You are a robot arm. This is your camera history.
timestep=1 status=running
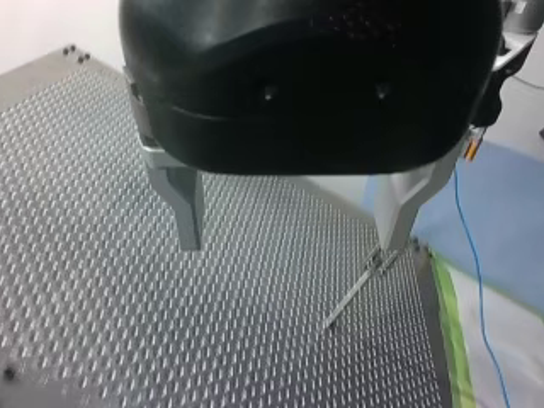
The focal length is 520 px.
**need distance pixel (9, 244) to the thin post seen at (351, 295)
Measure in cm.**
It's about 41.4 cm.

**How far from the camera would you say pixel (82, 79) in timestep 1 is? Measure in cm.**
90.3 cm or so.

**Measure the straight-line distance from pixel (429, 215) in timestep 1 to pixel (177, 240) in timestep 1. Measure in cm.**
78.9 cm or so.

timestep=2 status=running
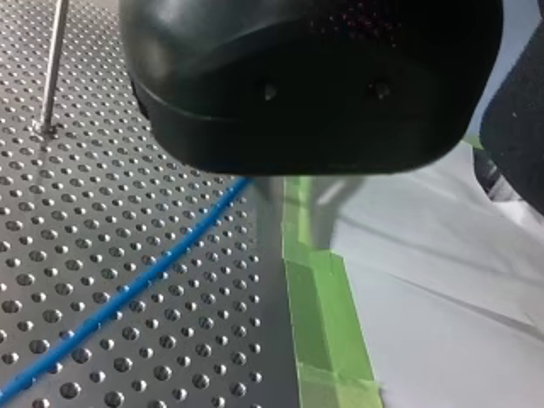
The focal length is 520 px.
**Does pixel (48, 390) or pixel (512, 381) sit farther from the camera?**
Pixel (512, 381), it's more distant.

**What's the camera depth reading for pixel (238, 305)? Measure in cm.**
Depth: 31.8 cm.

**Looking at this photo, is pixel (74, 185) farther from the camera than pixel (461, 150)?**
No.

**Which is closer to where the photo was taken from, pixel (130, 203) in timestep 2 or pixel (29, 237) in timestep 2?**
The closer one is pixel (29, 237) in timestep 2.

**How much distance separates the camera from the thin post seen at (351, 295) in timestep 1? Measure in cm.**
The depth is 67.8 cm.

